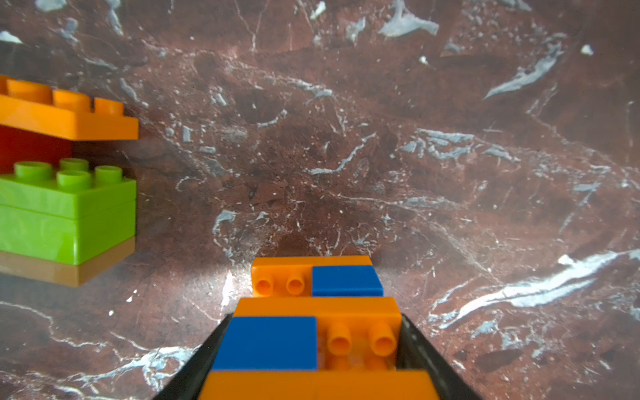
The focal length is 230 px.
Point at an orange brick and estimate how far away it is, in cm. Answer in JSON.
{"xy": [325, 385], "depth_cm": 6.0}
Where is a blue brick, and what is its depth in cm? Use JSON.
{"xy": [265, 343], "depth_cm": 7.3}
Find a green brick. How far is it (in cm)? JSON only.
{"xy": [74, 195], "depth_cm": 8.6}
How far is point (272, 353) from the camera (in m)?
0.070
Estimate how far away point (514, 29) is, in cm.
10.1
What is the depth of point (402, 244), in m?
0.125
